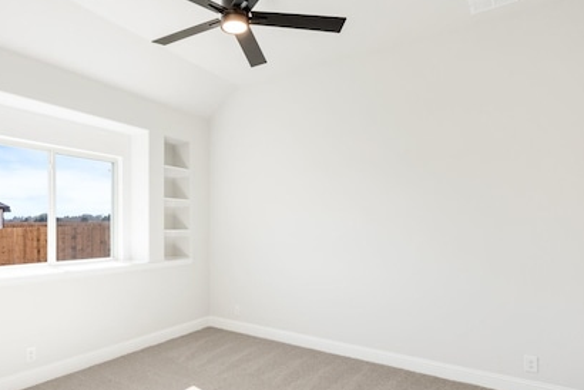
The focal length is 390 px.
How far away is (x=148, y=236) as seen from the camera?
4.28 meters

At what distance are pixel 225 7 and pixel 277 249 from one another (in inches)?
109

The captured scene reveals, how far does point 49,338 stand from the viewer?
3.13 m

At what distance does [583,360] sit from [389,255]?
62.0 inches

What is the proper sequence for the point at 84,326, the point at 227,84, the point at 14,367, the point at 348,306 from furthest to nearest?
the point at 227,84
the point at 348,306
the point at 84,326
the point at 14,367

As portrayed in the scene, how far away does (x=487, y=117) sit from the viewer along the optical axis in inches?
140

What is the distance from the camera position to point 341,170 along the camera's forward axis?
4.20 m

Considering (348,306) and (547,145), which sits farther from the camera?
(348,306)

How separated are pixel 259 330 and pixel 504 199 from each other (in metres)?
2.86

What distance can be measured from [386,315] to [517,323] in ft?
3.40

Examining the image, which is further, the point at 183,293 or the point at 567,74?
the point at 183,293

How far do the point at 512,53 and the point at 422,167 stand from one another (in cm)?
109

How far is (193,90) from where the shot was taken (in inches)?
179

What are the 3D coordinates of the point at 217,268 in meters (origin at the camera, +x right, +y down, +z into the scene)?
(-1.01, 0.98, 4.98)

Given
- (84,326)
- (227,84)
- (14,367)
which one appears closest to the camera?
(14,367)

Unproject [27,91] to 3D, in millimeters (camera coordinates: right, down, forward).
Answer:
(-2272, -881, 3146)

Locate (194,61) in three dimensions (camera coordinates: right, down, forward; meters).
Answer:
(-1.06, -1.39, 4.15)

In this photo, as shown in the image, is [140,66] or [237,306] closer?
[140,66]

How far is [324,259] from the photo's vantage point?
423cm

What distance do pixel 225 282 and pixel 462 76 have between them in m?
3.37

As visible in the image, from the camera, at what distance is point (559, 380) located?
10.4 feet

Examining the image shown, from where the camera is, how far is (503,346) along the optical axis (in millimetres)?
3375

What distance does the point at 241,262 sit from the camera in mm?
4791
